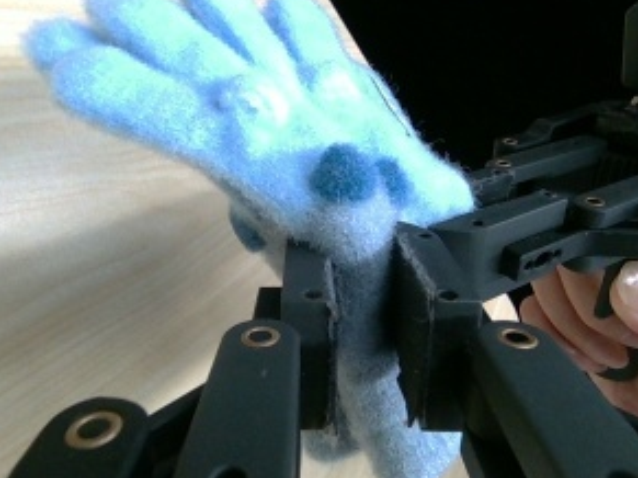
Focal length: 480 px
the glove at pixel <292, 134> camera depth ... 9.5 cm
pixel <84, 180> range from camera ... 18.3 cm
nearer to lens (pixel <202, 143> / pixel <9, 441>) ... pixel <202, 143>
